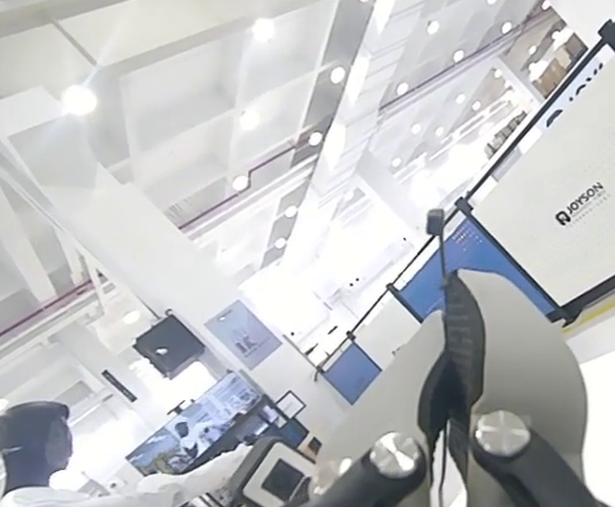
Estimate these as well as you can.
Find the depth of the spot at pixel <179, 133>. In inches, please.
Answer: 300.9
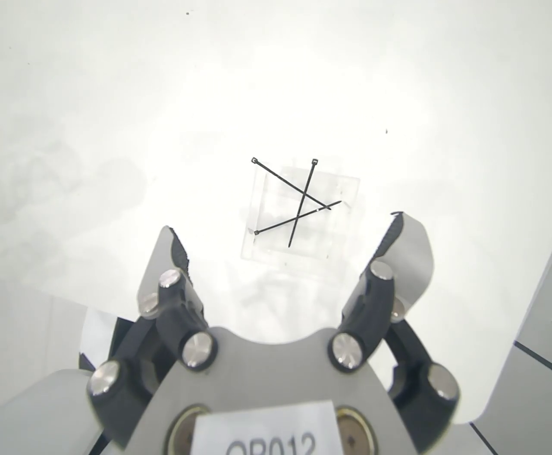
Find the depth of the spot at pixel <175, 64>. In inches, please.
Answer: 8.3
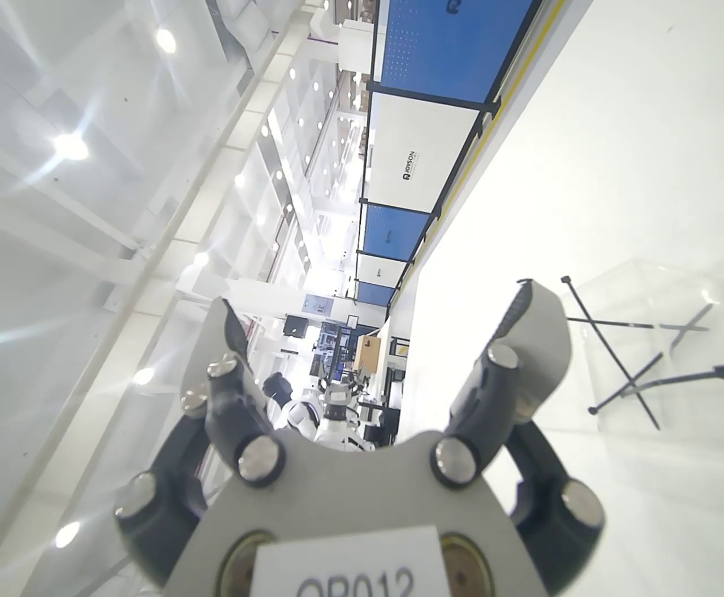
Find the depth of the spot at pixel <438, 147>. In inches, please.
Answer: 102.4
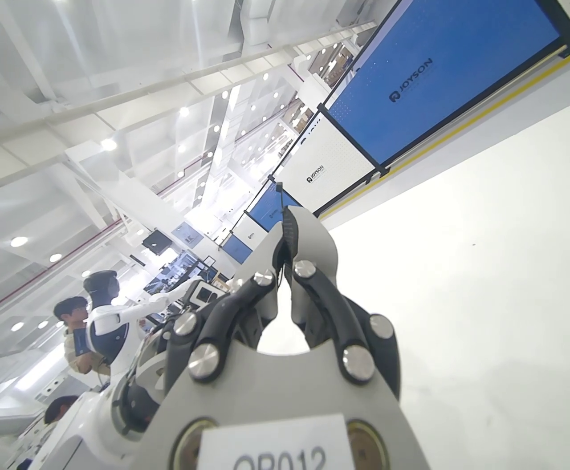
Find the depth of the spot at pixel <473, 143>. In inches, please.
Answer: 56.6
